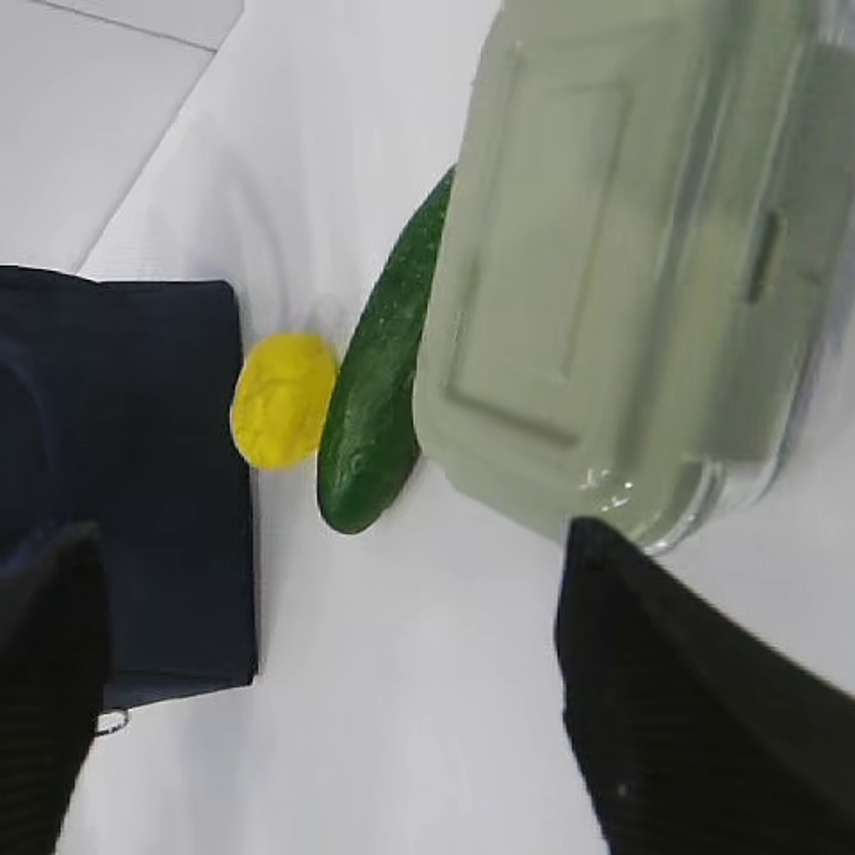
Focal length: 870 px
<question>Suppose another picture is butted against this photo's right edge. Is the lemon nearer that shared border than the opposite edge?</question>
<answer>no</answer>
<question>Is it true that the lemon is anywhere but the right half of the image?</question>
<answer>yes</answer>
